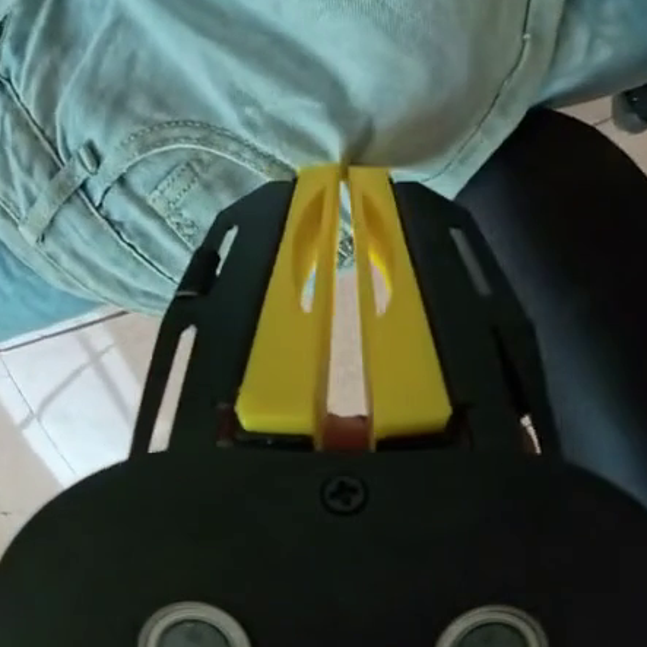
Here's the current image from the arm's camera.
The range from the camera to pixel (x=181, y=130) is 17cm.
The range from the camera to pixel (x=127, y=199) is 19cm.
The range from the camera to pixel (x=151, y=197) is 19cm.
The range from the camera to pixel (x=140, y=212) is 20cm.
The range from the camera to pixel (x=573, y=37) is 14cm.
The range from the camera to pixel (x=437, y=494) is 6cm.
